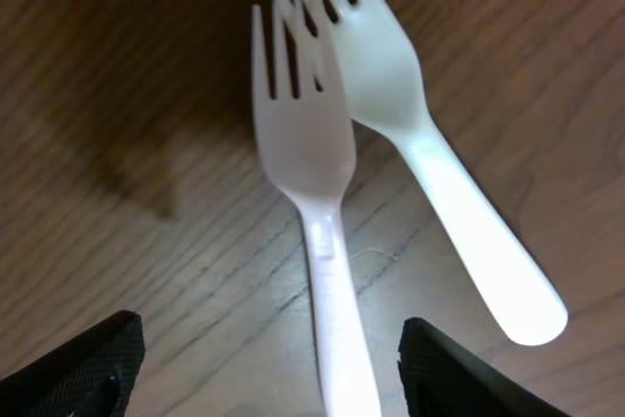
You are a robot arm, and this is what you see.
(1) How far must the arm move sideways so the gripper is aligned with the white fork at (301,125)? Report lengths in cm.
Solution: 0.9 cm right
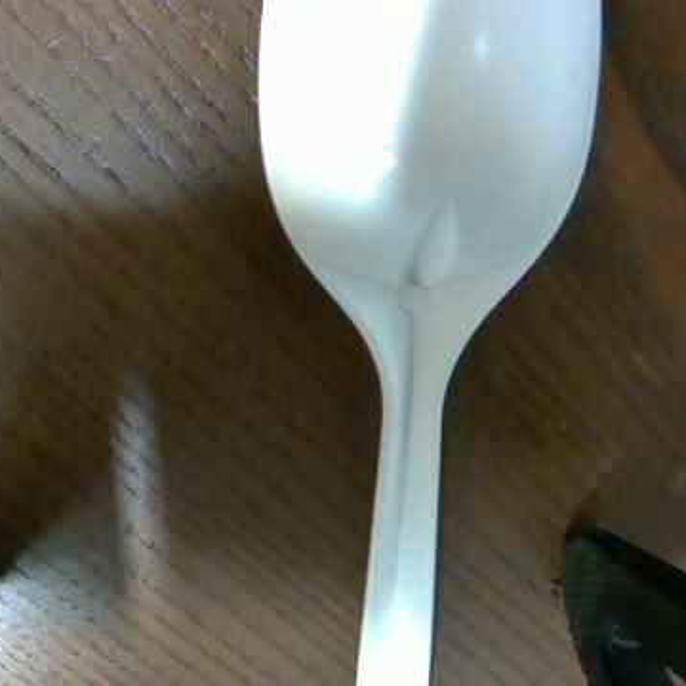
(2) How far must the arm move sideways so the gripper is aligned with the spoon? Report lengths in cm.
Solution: 1.9 cm right
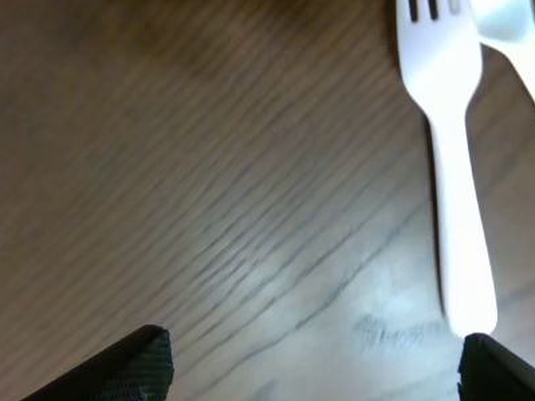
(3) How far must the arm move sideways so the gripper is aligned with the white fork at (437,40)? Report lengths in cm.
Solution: 4.3 cm right
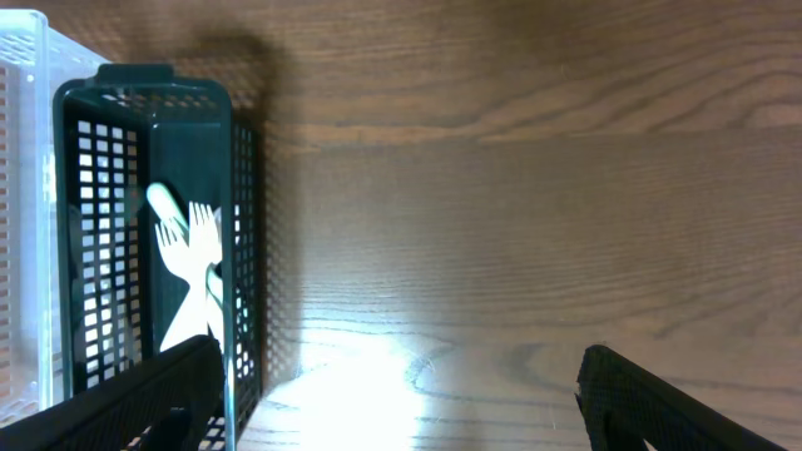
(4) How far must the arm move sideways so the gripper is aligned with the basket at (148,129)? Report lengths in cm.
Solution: 22.5 cm left
